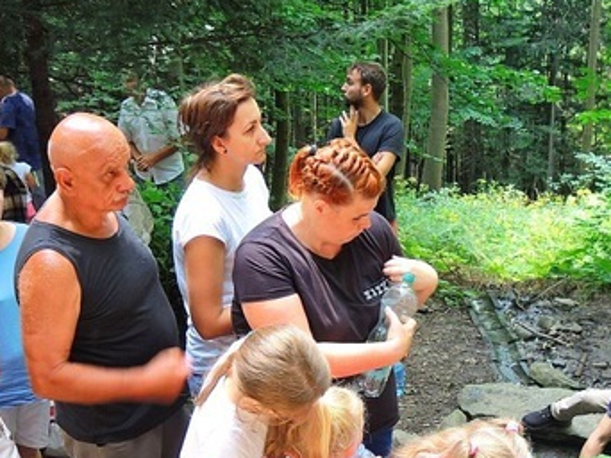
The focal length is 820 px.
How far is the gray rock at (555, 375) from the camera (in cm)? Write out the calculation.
Opposite edges: (527, 365), (578, 387)
Physical span ≈ 40.9 cm
Apparent span = √((578 - 527)² + (387 - 365)²) = 56 px
Depth = focal length × physical span / apparent span = 820 × 40.9 / 56 = 598.9 cm
